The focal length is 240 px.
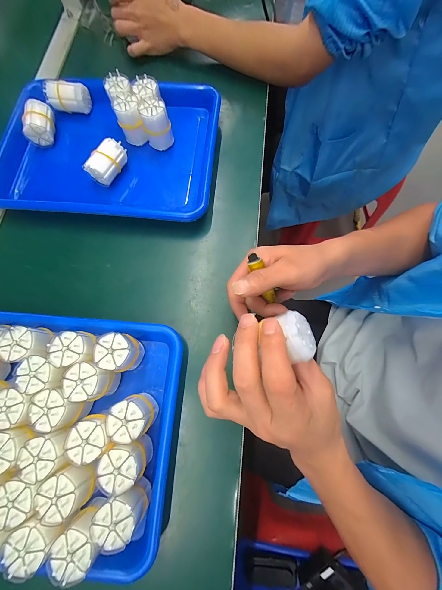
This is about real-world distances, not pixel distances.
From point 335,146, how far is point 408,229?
0.335 meters

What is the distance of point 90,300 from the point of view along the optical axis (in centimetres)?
32.9

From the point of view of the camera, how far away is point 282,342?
16.6cm

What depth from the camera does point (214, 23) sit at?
394mm

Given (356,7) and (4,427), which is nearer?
(4,427)

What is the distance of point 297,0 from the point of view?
106.9 centimetres

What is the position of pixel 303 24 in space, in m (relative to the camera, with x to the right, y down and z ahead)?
(0.123, -0.404, 0.357)

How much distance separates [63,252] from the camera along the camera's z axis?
1.156 feet

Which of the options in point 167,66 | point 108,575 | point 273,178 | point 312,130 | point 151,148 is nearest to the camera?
point 108,575

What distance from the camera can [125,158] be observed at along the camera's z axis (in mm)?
368

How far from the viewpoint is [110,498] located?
0.717 feet

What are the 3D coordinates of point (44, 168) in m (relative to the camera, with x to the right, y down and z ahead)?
(-0.295, -0.211, 0.398)

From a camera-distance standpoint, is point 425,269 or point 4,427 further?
point 425,269

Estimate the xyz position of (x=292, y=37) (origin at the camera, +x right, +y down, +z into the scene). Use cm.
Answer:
(11.0, -39.8, 36.9)

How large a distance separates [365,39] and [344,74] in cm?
12.1

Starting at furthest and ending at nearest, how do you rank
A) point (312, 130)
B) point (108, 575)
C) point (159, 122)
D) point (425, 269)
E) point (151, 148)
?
point (312, 130)
point (151, 148)
point (159, 122)
point (425, 269)
point (108, 575)

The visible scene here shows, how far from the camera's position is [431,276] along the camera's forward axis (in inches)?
10.91

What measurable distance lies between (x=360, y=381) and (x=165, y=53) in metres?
0.666

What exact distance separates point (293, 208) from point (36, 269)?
70.6 centimetres

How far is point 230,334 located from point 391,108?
570 millimetres

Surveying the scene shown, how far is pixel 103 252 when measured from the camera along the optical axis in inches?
13.78

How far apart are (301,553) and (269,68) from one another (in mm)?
934

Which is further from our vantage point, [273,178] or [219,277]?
[273,178]
